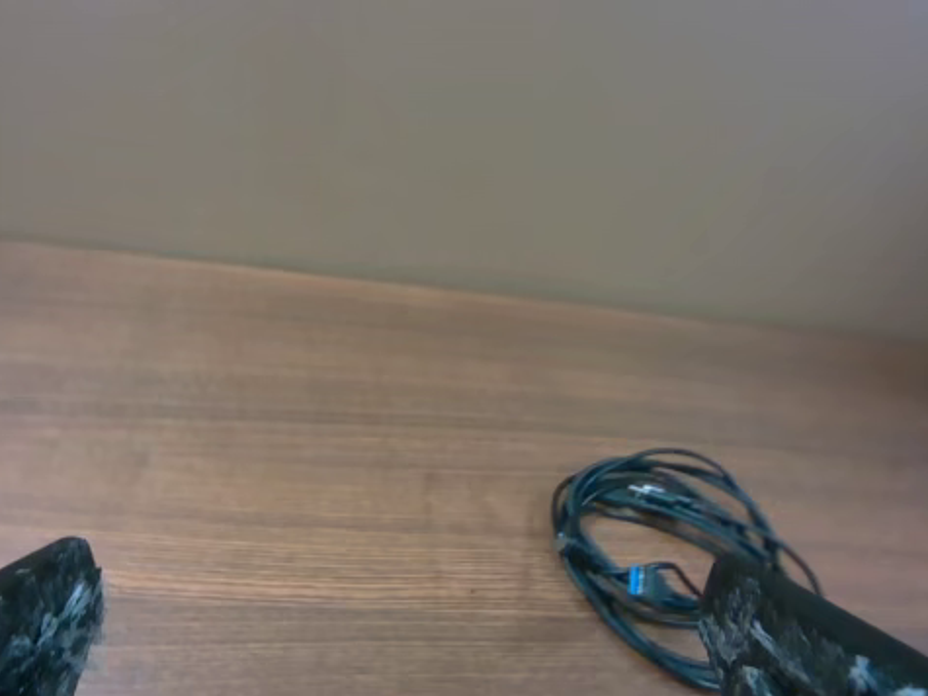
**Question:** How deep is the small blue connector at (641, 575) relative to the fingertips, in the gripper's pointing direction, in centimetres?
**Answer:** About 17.3 centimetres, forward only.

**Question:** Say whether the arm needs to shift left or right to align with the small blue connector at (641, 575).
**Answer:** right

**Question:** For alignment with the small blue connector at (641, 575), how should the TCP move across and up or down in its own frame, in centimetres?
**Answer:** It's 12.1 centimetres to the right and 17.5 centimetres down.

